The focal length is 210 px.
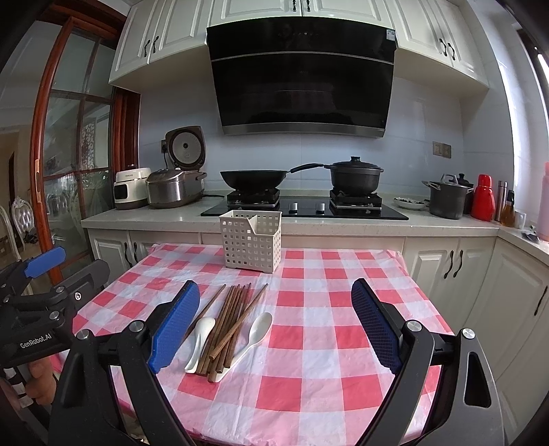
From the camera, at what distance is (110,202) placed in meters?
1.26

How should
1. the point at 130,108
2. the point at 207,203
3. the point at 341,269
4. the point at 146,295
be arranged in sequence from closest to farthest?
the point at 146,295
the point at 341,269
the point at 207,203
the point at 130,108

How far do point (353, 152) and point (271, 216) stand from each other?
0.84 m

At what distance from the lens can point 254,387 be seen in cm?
22.8

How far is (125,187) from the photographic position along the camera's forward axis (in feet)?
3.06

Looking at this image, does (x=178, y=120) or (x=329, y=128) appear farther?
(x=178, y=120)

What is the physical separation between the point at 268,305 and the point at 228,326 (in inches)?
4.14

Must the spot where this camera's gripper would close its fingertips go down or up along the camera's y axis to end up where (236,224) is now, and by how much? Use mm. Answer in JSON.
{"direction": "up", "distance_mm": 43}

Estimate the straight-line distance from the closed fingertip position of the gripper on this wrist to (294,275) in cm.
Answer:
42.0

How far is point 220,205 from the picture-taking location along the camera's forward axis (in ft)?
3.06

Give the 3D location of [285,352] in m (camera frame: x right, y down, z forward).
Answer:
(0.016, 0.198, 0.293)

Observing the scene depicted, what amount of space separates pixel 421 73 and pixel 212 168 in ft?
4.83

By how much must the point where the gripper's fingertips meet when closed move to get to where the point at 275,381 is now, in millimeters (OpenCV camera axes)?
(-2, 178, 109)

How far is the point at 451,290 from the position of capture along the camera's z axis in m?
0.70

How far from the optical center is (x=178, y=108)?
1150 millimetres

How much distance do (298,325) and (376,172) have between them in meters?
0.72

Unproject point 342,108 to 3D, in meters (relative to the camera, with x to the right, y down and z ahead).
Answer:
(0.345, -0.606, 0.930)

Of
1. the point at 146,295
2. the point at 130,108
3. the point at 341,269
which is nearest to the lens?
the point at 146,295

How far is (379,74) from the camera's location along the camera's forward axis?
75.0 centimetres

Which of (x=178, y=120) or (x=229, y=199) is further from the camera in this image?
(x=178, y=120)

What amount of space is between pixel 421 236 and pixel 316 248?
40.6 cm

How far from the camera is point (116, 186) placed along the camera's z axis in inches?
36.70

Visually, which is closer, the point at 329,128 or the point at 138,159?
the point at 329,128

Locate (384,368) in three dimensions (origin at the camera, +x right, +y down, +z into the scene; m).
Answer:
(0.163, 0.213, 0.236)

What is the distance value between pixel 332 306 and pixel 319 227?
0.31 meters

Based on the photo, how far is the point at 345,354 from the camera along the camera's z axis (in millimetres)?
279

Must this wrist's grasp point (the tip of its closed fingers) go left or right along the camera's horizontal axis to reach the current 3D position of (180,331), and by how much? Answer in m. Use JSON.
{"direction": "left", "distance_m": 0.048}
